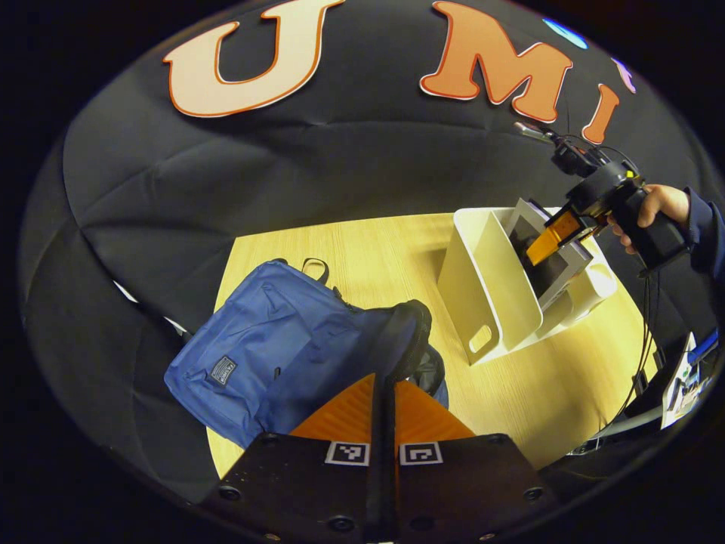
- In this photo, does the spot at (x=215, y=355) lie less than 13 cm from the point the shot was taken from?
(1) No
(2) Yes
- (1)
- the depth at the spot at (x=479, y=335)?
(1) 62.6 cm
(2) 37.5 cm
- (2)
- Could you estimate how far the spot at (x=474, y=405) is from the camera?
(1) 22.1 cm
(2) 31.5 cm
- (2)
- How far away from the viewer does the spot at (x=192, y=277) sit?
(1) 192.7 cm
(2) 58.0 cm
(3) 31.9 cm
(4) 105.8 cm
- (2)
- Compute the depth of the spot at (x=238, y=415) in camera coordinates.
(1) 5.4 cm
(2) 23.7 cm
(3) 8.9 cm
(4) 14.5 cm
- (2)
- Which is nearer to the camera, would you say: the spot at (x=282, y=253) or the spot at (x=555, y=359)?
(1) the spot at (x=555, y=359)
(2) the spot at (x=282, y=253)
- (1)
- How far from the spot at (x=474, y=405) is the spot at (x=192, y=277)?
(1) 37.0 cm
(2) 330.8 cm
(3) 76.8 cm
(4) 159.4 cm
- (3)
